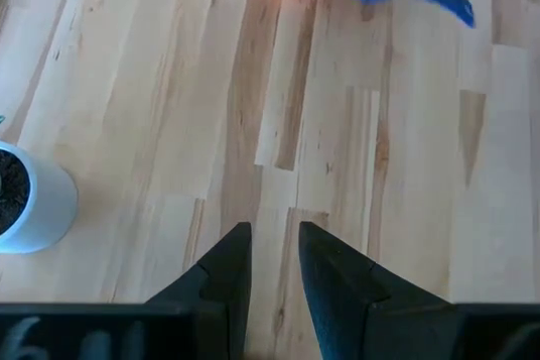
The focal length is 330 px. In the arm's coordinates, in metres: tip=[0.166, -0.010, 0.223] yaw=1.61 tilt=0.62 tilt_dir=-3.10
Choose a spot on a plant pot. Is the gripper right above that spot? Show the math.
Plant pot: at (41, 224)
Going straight down, the gripper lands at: (259, 260)
Error right in the picture ≈ -0.201 m
Error up in the picture ≈ 0.030 m
Picture right, in the arm's axes = (cos(yaw), sin(yaw)) = (cos(1.61), sin(1.61)) = (-0.039, 0.999)
Picture up, in the arm's axes = (-sin(yaw), cos(yaw)) = (-0.999, -0.039)
Move = error right × picture right + error up × picture up = -0.201 × (-0.039, 0.999) + 0.030 × (-0.999, -0.039) = (-0.022, -0.202) m
New position = tip + move = (0.166, -0.010) + (-0.022, -0.202) = (0.144, -0.212) m
Distance to move = √((-0.022)² + (-0.202)²) = 0.203 m
Lined up (within 0.02 m)? 0.203 ≥ 0.02, so no
